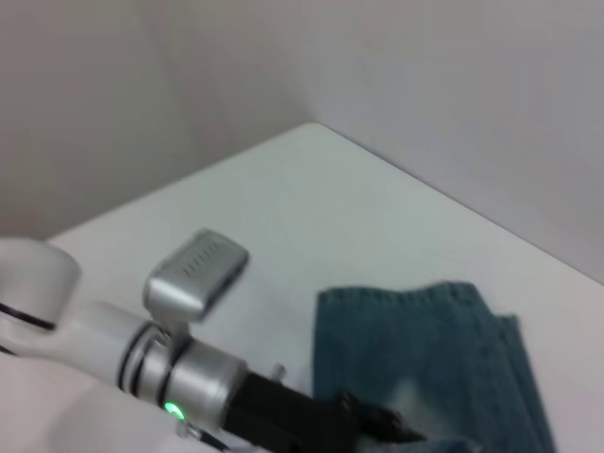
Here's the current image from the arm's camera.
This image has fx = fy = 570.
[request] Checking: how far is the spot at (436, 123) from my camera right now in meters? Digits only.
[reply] 0.654
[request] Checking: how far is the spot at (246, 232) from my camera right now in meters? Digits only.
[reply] 0.755
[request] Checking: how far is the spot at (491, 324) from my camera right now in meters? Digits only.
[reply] 0.559
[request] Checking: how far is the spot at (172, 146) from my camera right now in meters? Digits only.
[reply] 1.330
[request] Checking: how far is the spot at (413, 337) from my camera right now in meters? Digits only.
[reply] 0.567
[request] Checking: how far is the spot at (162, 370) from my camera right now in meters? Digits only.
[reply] 0.398
